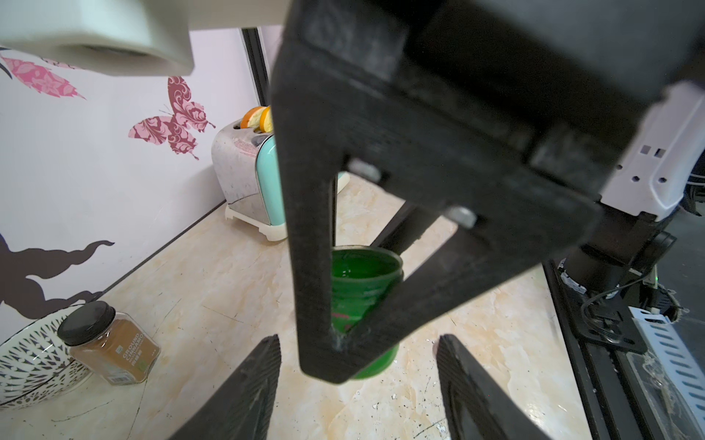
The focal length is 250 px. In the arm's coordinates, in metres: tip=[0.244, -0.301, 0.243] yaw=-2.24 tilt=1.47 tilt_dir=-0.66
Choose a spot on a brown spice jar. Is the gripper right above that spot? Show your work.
Brown spice jar: pixel (114, 343)
Going straight down, the gripper lands: below the image
Error right in the image: about -0.284 m
Error up in the image: about 0.104 m
Image right, in the arm's axes = (cos(yaw), sin(yaw)) = (cos(-2.24), sin(-2.24)) = (-0.620, -0.784)
Image up, in the arm's axes = (-sin(yaw), cos(yaw)) = (0.784, -0.620)
Move = error right * image right + error up * image up = -0.284 * (-0.620, -0.784) + 0.104 * (0.784, -0.620) = (0.258, 0.158) m
New position = tip + move = (0.244, -0.301) + (0.258, 0.158) = (0.502, -0.143) m
Distance to move = sqrt(0.258^2 + 0.158^2) = 0.303 m
Lined up (within 0.02 m)? 0.303 >= 0.02, so no
